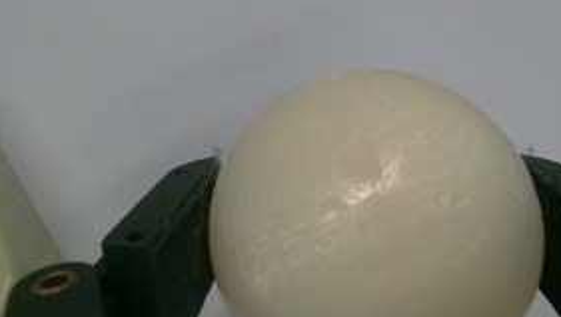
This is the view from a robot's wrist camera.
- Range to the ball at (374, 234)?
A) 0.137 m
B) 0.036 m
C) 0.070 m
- C)
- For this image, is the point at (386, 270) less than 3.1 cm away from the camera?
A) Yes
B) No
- B)
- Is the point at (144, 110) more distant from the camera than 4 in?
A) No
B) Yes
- B)
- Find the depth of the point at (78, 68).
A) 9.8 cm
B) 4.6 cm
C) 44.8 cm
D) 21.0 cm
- D)
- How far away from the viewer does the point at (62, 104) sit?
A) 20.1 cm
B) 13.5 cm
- A)
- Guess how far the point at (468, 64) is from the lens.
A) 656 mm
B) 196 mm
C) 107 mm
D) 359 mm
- B)
